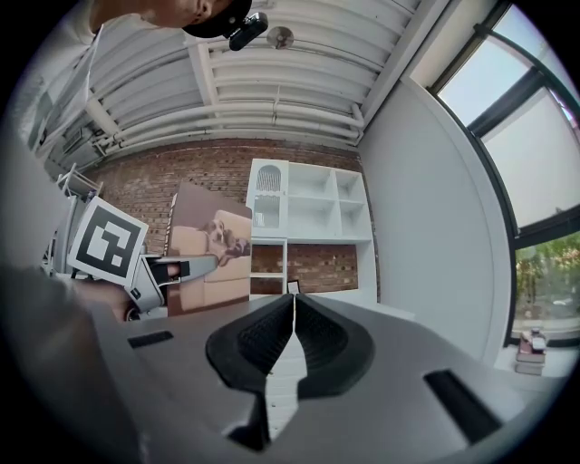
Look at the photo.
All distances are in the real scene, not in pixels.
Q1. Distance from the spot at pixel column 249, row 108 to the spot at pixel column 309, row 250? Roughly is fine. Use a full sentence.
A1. The real-world distance between the spot at pixel column 309, row 250 and the spot at pixel column 249, row 108 is approximately 151 centimeters.

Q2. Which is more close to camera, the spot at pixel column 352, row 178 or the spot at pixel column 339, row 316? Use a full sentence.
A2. Of the spot at pixel column 352, row 178 and the spot at pixel column 339, row 316, nearest the camera position is the spot at pixel column 339, row 316.

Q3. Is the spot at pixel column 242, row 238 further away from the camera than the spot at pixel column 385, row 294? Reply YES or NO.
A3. NO

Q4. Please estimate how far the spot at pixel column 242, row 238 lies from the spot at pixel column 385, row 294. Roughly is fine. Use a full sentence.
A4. The Euclidean distance from the spot at pixel column 242, row 238 to the spot at pixel column 385, row 294 measures 149 centimeters.

